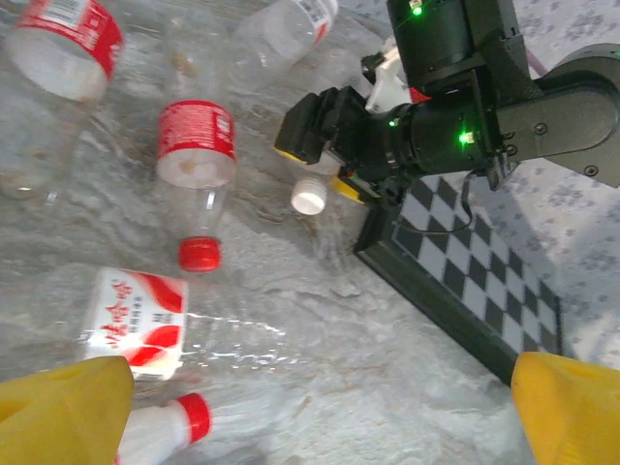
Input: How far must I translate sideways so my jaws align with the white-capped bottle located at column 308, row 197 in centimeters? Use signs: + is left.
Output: 1.0
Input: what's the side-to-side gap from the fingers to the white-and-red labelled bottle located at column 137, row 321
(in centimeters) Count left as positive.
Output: 10.2
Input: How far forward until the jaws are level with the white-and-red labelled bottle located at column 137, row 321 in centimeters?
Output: 10.0
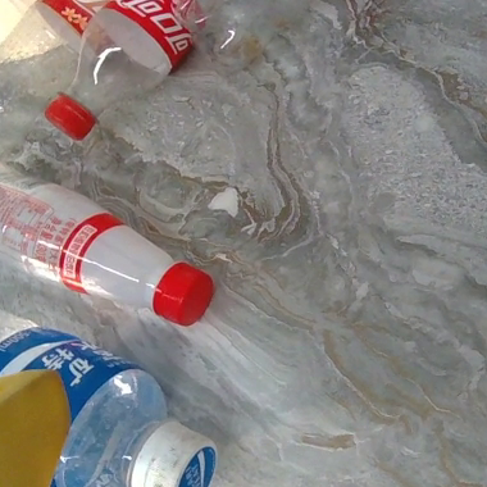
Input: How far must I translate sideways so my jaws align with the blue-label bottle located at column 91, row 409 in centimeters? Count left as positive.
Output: 9.0
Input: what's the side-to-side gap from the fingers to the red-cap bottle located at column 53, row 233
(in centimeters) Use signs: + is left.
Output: 13.8
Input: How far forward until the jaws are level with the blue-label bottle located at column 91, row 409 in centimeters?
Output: 7.9
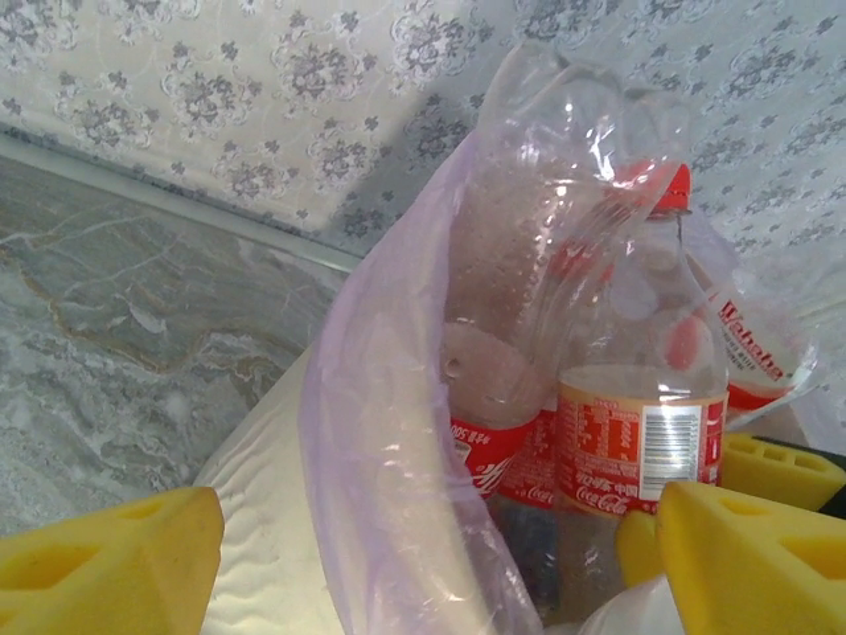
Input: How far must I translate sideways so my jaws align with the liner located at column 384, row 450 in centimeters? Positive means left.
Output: 1.1
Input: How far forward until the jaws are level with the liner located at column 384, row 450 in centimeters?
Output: 2.0
